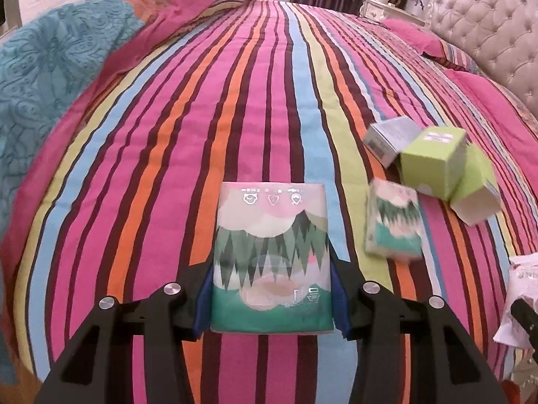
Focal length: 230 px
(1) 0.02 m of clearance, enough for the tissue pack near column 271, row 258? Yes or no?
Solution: no
